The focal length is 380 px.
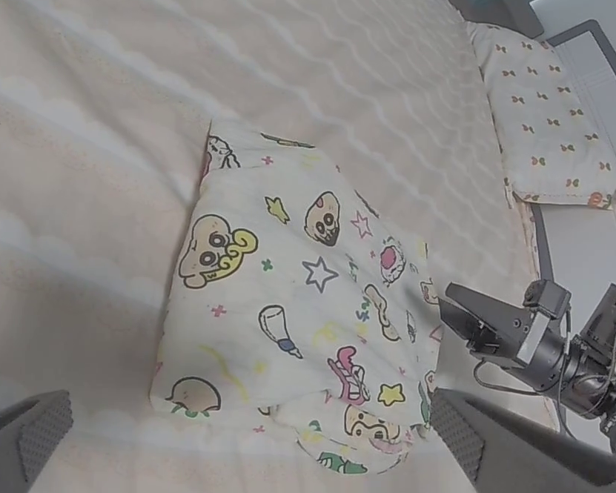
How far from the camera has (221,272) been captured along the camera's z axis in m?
0.21

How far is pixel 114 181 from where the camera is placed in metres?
0.21

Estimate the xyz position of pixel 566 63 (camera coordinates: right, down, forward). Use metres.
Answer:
(0.969, -0.634, 1.187)

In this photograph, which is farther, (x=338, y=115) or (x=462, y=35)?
(x=462, y=35)

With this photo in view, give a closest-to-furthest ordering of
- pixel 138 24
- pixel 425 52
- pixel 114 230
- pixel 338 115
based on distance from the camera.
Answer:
pixel 114 230, pixel 138 24, pixel 338 115, pixel 425 52

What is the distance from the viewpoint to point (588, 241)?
1.00m

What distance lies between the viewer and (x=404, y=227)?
45.9cm

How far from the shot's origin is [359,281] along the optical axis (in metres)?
0.30

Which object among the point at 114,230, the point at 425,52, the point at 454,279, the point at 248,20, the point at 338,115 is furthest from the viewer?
the point at 425,52

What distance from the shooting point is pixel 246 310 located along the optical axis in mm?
209

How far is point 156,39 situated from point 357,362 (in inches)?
11.10

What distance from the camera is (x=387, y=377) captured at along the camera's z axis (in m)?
0.28

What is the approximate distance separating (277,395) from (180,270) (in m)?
0.09

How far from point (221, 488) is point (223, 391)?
3.28 inches

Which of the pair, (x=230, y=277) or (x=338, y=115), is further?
(x=338, y=115)

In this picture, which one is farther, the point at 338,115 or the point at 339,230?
the point at 338,115

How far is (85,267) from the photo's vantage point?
0.616ft

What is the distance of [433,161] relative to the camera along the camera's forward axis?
58.2cm

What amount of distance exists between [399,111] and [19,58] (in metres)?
0.48

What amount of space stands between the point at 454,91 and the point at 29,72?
830 mm

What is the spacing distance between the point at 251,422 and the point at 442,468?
32.1 centimetres

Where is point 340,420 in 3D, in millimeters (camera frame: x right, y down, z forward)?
(25, 125, 268)

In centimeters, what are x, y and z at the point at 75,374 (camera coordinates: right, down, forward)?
(-11.7, 6.9, 17.2)
